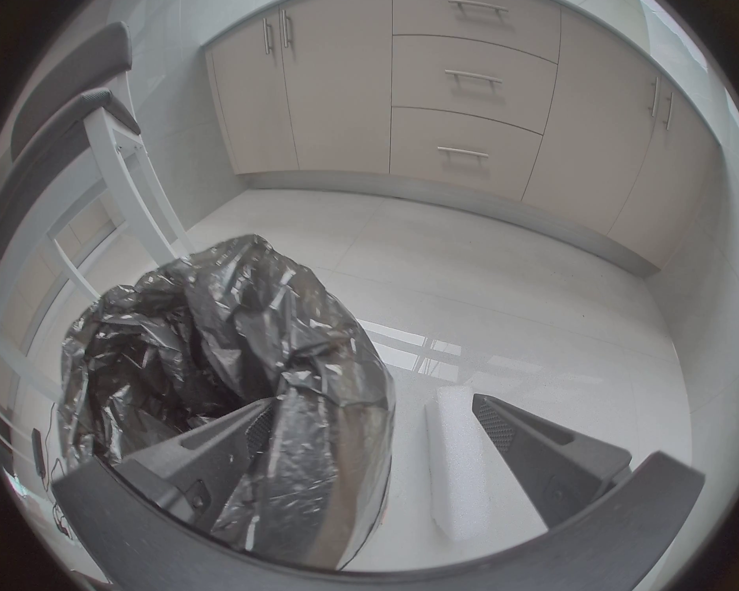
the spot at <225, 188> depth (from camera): 0.80 m
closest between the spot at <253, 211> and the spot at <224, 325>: the spot at <224, 325>
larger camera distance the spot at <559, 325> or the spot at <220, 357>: the spot at <559, 325>
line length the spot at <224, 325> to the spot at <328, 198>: 0.79 m
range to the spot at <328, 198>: 0.77 m
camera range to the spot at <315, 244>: 0.56 m
